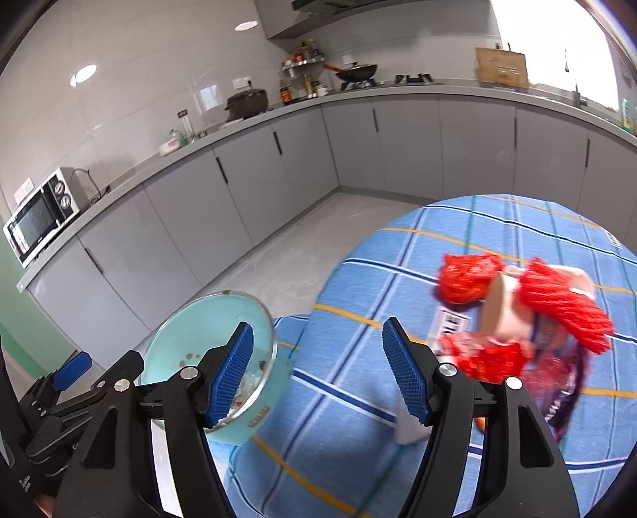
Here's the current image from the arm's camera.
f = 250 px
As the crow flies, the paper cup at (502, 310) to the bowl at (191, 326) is 414 mm.
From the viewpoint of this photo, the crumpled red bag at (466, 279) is 205 mm away.
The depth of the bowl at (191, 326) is 360 mm.
